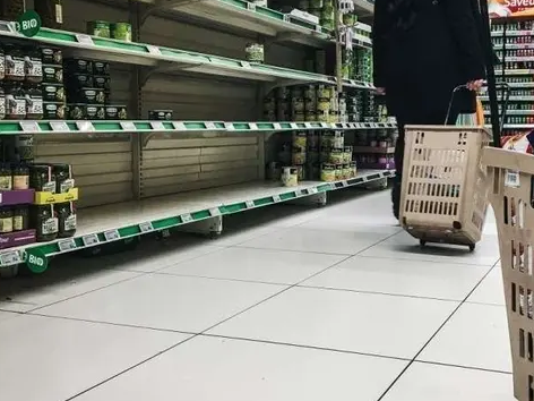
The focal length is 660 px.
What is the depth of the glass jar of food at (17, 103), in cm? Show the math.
Endpoints: (15, 82), (16, 119)
Actual size ≈ 14.2 cm
Apparent size = √((16 - 15)² + (119 - 82)²) = 37 px
Distance from the camera = focal length × actual size / apparent size = 660 × 14.2 / 37 = 253.3 cm
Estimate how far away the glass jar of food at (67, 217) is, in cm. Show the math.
Endpoints: (65, 202), (68, 237)
Actual size ≈ 14.5 cm
Apparent size = √((68 - 65)² + (237 - 202)²) = 35 px
Distance from the camera = focal length × actual size / apparent size = 660 × 14.5 / 35 = 273.4 cm
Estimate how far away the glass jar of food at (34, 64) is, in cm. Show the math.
Endpoints: (33, 50), (34, 83)
Actual size ≈ 12.9 cm
Apparent size = √((34 - 33)² + (83 - 50)²) = 33 px
Distance from the camera = focal length × actual size / apparent size = 660 × 12.9 / 33 = 258.0 cm
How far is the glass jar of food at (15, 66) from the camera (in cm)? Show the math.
Endpoints: (15, 48), (15, 81)
Actual size ≈ 12.5 cm
Apparent size = 81 - 48 = 33 px
Distance from the camera = focal length × actual size / apparent size = 660 × 12.5 / 33 = 250.0 cm
